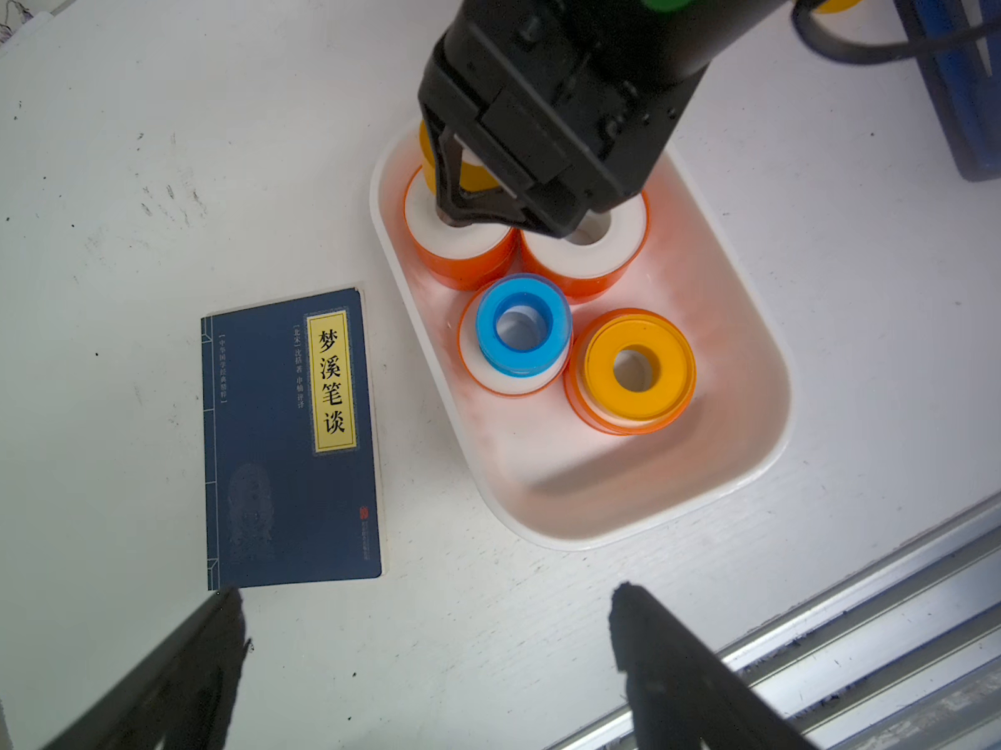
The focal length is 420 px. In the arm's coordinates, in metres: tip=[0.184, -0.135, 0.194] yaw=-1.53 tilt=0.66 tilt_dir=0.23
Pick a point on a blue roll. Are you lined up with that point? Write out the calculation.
Blue roll: at (523, 326)
Spot straight below the gripper: (482, 504)
Gap right in the image ~ 0.029 m
Gap up in the image ~ 0.102 m
Image right, in the arm's axes = (cos(yaw), sin(yaw)) = (cos(-1.53), sin(-1.53)) = (0.041, -0.999)
Image up, in the arm's axes = (-sin(yaw), cos(yaw)) = (0.999, 0.041)
Move = gap right * image right + gap up * image up = 0.029 * (0.041, -0.999) + 0.102 * (0.999, 0.041) = (0.103, -0.025) m
Target = tip + move = (0.184, -0.135) + (0.103, -0.025) = (0.287, -0.160) m
Distance to move = sqrt(0.103**2 + (-0.025)**2) = 0.106 m
Lined up (within 0.02 m)? 0.106 >= 0.02, so no
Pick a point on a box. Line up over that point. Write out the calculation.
Box: at (595, 473)
Spot straight below the gripper: (482, 504)
Gap right in the image ~ 0.071 m
Gap up in the image ~ 0.019 m
Image right, in the arm's axes = (cos(yaw), sin(yaw)) = (cos(-1.53), sin(-1.53)) = (0.041, -0.999)
Image up, in the arm's axes = (-sin(yaw), cos(yaw)) = (0.999, 0.041)
Move = gap right * image right + gap up * image up = 0.071 * (0.041, -0.999) + 0.019 * (0.999, 0.041) = (0.022, -0.070) m
Target = tip + move = (0.184, -0.135) + (0.022, -0.070) = (0.206, -0.205) m
Distance to move = sqrt(0.022**2 + (-0.070)**2) = 0.073 m
Lined up before moving (within 0.02 m)? 0.073 >= 0.02, so no
